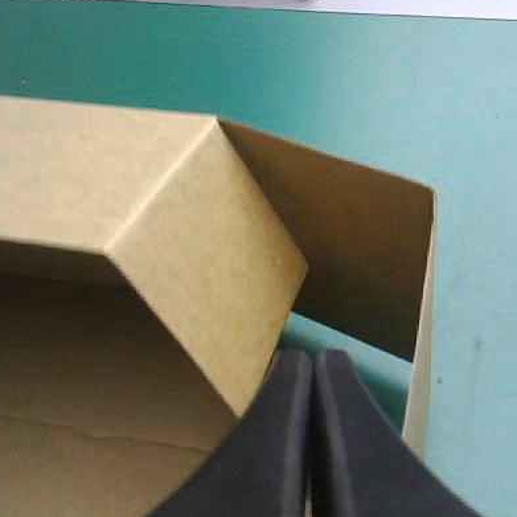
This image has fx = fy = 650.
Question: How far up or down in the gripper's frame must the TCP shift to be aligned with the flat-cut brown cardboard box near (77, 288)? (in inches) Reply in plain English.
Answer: The gripper should go 5.3 inches down.

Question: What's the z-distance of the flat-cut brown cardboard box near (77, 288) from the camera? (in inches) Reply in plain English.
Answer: 18.5 inches or so.

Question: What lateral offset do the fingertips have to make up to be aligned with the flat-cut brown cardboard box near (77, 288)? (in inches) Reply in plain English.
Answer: 6.5 inches to the left, more or less.

